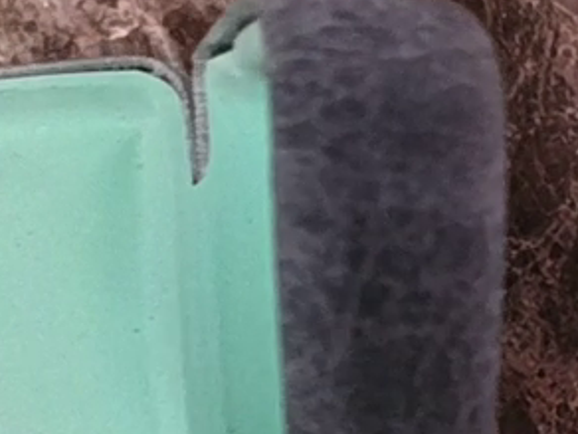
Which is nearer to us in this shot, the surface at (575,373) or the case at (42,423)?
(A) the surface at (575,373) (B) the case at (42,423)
B
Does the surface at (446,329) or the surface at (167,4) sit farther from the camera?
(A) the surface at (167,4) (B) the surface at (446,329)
A
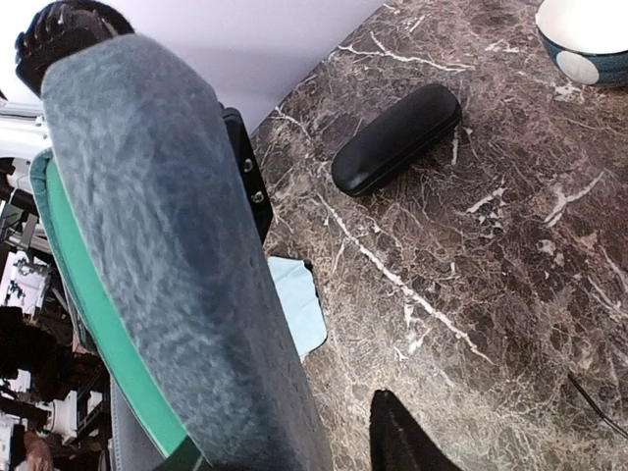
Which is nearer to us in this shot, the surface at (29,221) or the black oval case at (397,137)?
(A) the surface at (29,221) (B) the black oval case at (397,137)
B
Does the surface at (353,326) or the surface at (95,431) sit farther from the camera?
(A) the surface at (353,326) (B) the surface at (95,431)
B
